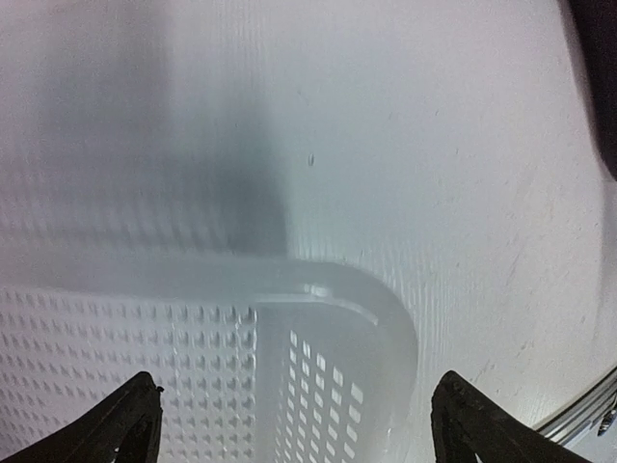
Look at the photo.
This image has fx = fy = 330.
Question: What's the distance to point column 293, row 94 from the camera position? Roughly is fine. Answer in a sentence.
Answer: Its depth is about 182mm.

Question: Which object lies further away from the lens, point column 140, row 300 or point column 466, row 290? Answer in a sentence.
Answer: My answer is point column 466, row 290.

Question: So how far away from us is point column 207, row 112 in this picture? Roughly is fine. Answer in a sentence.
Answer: That's 174mm.

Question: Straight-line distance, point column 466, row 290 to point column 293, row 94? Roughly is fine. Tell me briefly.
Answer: Estimated: 185mm.

